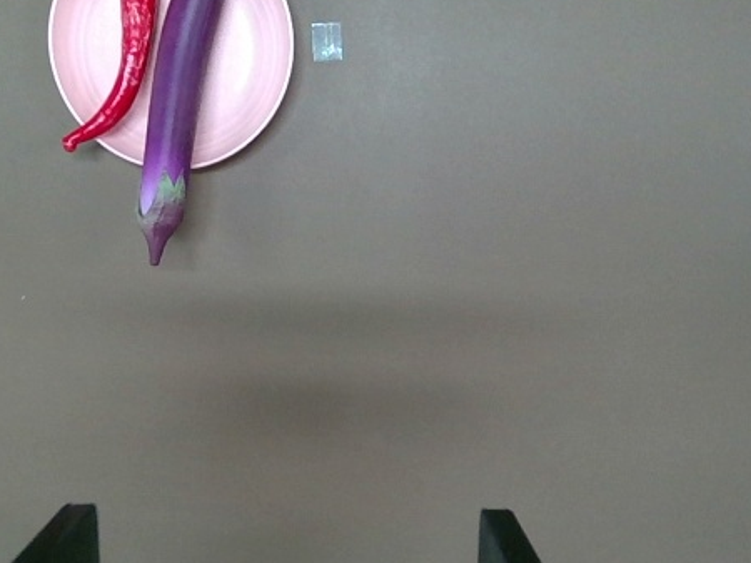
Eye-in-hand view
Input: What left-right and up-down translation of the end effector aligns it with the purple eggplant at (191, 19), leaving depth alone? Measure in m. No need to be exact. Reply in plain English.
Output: Relative to where the gripper currently aims, the purple eggplant lies 0.10 meters left and 0.23 meters up.
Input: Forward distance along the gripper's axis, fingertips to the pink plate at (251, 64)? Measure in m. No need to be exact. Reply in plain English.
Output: Along where the gripper points, the separation between its tips and the pink plate is 0.38 meters.
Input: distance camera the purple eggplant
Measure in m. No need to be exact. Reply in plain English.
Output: In camera coordinates, the purple eggplant has a depth of 0.49 meters.
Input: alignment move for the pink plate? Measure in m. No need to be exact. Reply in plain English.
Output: To point right at the pink plate, I need to shift 0.06 meters left and 0.20 meters up.
